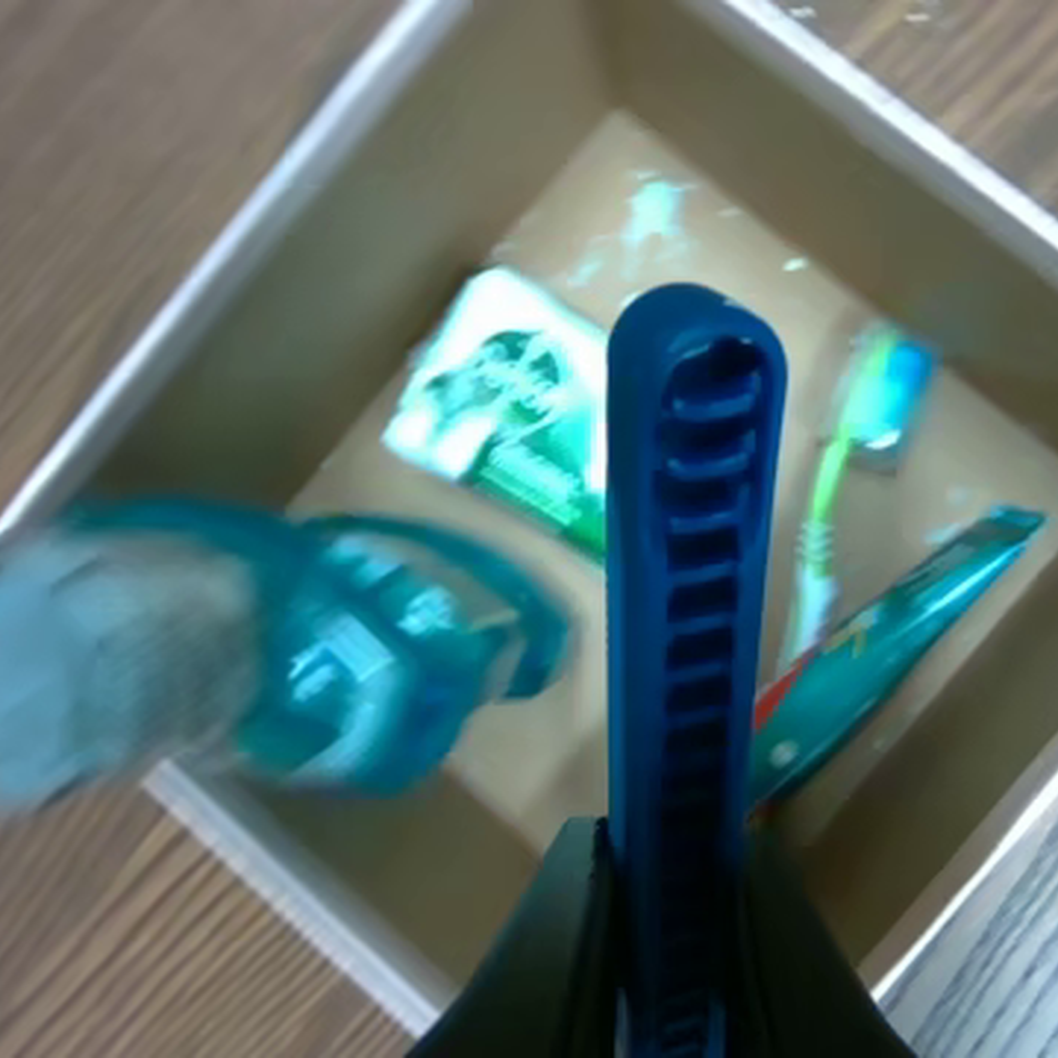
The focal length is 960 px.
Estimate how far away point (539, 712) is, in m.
0.276
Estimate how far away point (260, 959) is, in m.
0.283
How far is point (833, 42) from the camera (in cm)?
27.5
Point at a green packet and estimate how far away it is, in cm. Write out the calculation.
Position in the image: (495, 424)
Opposite edges: (490, 493), (581, 318)
Apparent size = √((581 - 490)² + (493 - 318)²) = 197 px
Real size ≈ 5.2 cm
Distance from the camera = focal length × real size / apparent size = 960 × 5.2 / 197 = 25.3 cm
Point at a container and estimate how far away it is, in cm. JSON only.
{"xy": [618, 145], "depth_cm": 27.9}
